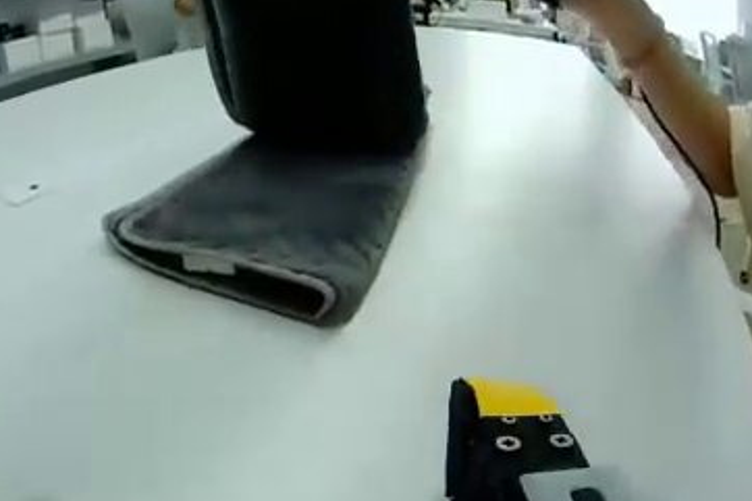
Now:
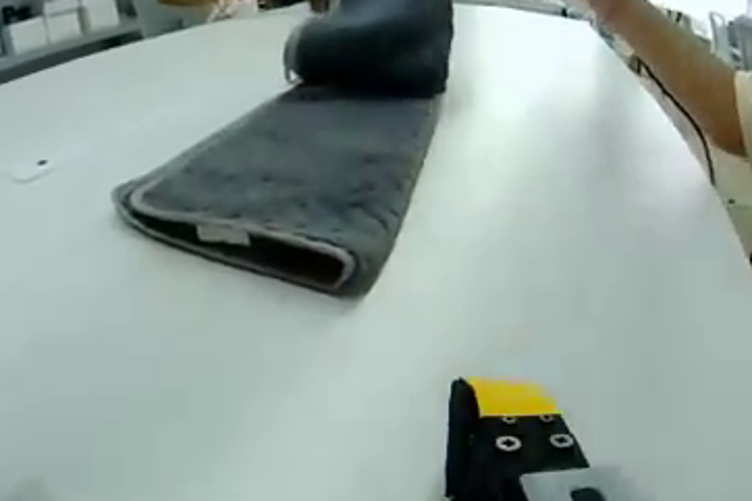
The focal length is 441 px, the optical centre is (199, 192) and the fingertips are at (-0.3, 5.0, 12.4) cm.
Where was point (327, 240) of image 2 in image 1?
[310, 272]
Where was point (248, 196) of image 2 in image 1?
[233, 227]
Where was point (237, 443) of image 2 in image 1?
[222, 463]
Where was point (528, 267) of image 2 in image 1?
[511, 295]
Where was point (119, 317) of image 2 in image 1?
[107, 341]
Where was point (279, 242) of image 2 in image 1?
[262, 273]
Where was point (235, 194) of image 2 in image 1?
[221, 225]
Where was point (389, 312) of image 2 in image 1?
[373, 340]
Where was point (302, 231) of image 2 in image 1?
[285, 263]
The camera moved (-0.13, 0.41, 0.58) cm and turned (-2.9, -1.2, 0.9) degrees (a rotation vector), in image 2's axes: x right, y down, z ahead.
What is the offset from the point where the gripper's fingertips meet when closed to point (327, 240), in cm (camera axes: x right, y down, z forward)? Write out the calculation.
Same point in image 1: (310, 272)
Lens distortion: small
Corrected for the turn = (310, 272) rotated by (2.9, 1.2, -0.9) degrees = (320, 248)
Disparity in y = 248 - 240 = 8 px, too small to triangulate
Depth by eye ≈ 19.8 cm
Right of the camera ≈ 6.0 cm
Down from the camera ≈ 2.2 cm
Offset = (right, down, depth) - fingertips = (6.0, 2.2, 19.8) - (-0.3, 5.0, 12.4) = (6.3, -2.8, 7.4) cm
Between the fingers? no
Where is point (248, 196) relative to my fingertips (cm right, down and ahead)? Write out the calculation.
Same point in image 1: (233, 227)
Lens distortion: small
Corrected for the turn = (233, 227) rotated by (2.9, 1.2, -0.9) degrees = (243, 204)
Disparity in y = 204 - 196 = 8 px, too small to triangulate
Depth by eye ≈ 25.7 cm
Right of the camera = (x - centre x) × depth / focal length = (248 - 199) × 25.7 / 441 = 2.9 cm
Down from the camera = (y - centre y) × depth / focal length = (196 - 192) × 25.7 / 441 = 0.2 cm
Offset = (right, down, depth) - fingertips = (2.9, 0.2, 25.7) - (-0.3, 5.0, 12.4) = (3.2, -4.8, 13.3) cm
Between the fingers? no
